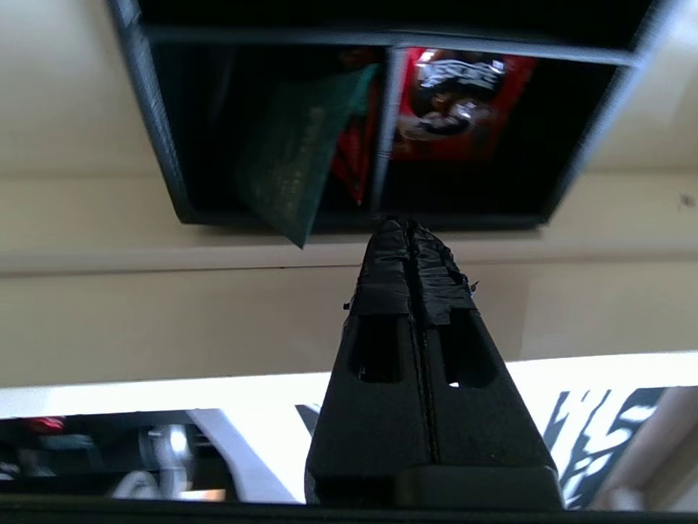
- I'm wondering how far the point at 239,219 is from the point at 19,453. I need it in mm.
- 402 millimetres
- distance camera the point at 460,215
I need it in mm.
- 227 millimetres
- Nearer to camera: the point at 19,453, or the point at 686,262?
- the point at 686,262
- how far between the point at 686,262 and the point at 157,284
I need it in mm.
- 274 millimetres
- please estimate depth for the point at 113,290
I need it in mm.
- 226 millimetres
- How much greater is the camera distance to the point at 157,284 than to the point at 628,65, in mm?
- 61 millimetres
